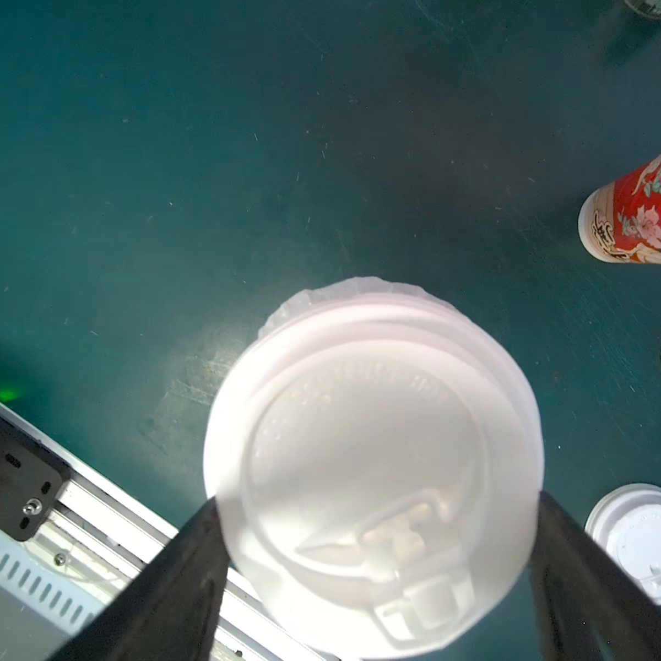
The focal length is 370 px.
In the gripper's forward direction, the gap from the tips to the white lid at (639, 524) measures 14.3 centimetres.
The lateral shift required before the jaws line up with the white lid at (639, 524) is 22.4 centimetres to the right.
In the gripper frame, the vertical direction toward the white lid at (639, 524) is down.
